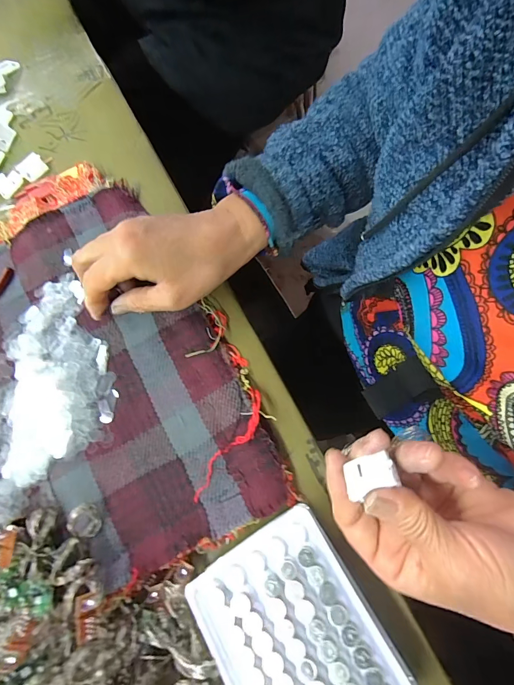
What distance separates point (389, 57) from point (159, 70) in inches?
18.72

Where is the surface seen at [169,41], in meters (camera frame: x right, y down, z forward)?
(-0.143, -0.496, 0.532)

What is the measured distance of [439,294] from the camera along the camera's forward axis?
231mm

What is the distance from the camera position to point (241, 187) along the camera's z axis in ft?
0.874

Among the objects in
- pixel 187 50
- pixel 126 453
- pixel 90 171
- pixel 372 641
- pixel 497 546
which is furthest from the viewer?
pixel 187 50

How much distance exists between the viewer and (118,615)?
25.6cm

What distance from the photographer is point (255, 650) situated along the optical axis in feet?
0.758

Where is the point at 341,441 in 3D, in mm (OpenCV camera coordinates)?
(122, 136, 521)

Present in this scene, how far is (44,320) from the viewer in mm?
303

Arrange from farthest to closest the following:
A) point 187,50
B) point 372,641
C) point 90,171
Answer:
point 187,50 > point 90,171 > point 372,641

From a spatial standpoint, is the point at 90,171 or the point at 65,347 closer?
the point at 65,347

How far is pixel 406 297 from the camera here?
0.853ft

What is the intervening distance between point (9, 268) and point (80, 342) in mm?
109

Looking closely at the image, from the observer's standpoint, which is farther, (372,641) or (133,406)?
(133,406)

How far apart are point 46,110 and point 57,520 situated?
428 mm

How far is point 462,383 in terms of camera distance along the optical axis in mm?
251

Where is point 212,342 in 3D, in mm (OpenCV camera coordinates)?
(-37, -4, 292)

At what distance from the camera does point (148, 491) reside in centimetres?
27.5

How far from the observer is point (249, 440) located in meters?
0.264

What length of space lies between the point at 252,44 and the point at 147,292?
0.559 m

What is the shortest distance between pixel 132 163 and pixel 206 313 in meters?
0.192

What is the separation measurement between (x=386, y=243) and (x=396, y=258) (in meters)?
0.032

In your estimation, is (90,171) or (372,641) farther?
(90,171)
